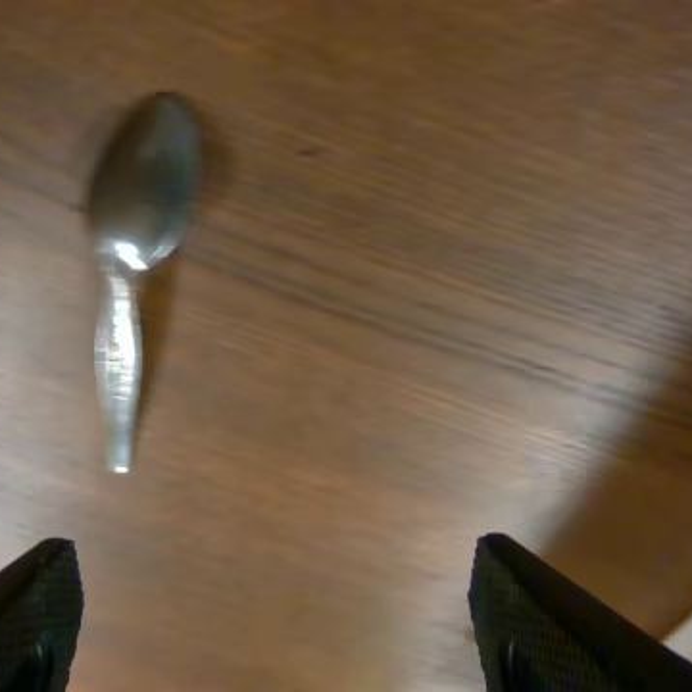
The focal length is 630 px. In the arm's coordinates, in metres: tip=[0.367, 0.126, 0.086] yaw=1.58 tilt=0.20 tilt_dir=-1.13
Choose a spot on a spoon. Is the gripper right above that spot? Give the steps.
Spoon: at (145, 183)
Where the gripper would land: (339, 298)
Error right in the image ≈ -0.051 m
Error up in the image ≈ 0.031 m
Image right, in the arm's axes = (cos(yaw), sin(yaw)) = (cos(1.58), sin(1.58)) = (-0.009, 1.000)
Image up, in the arm's axes = (-sin(yaw), cos(yaw)) = (-1.000, -0.009)
Move = error right · image right + error up · image up = -0.051 · (-0.009, 1.000) + 0.031 · (-1.000, -0.009) = (-0.031, -0.051) m
Target = tip + move = (0.367, 0.126) + (-0.031, -0.051) = (0.336, 0.075) m
Distance to move = √((-0.031)² + (-0.051)²) = 0.060 m
Lined up (within 0.02 m)? 0.060 ≥ 0.02, so no
